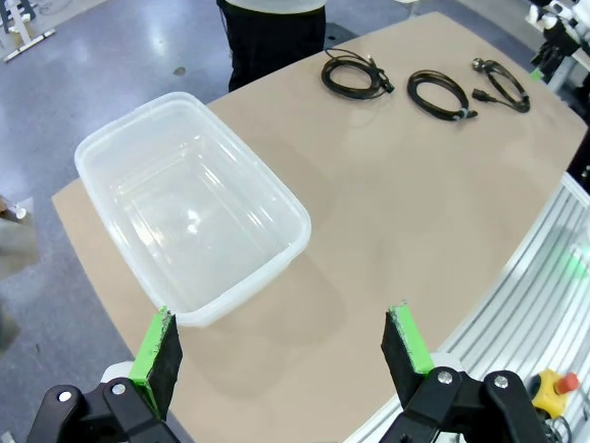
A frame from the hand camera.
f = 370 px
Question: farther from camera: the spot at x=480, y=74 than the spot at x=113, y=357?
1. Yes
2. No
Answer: 2

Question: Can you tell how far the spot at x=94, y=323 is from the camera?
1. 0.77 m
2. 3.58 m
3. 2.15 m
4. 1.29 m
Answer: 4

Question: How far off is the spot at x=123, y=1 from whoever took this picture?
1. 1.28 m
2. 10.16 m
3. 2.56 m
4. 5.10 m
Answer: 3

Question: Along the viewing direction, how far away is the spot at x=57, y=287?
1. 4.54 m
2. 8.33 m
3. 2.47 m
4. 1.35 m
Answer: 4

